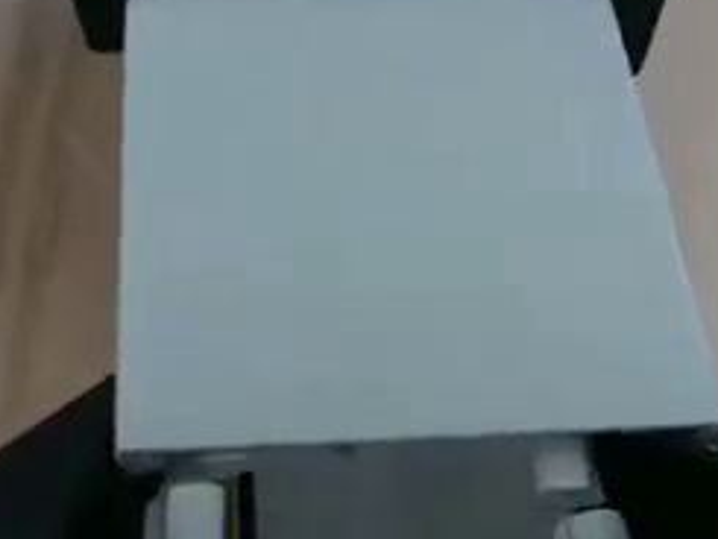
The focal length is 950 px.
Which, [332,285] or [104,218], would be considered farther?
[104,218]

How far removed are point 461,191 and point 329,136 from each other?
0.013 metres

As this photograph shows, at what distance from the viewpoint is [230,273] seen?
8.2 centimetres

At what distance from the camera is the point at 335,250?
0.084 metres

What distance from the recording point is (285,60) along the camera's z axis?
9.3cm

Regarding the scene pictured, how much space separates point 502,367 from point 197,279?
0.027m

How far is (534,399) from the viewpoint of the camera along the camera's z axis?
3.15 inches

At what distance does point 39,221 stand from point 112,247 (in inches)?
0.42

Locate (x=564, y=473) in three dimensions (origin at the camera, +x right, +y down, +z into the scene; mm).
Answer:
(17, 17, 81)

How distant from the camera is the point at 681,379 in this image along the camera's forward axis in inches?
3.20

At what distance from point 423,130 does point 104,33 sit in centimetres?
3.9

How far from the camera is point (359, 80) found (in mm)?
93

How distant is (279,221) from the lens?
0.085 m

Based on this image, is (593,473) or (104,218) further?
(104,218)

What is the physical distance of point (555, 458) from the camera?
0.082 meters

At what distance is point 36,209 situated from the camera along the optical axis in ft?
0.415

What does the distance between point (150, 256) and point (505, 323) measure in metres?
0.031

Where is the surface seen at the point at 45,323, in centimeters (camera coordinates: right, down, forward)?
(-4.1, 0.7, 12.0)

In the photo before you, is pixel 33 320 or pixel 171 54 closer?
pixel 171 54

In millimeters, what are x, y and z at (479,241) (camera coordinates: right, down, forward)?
(10, -2, 86)

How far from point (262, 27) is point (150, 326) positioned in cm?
3.4
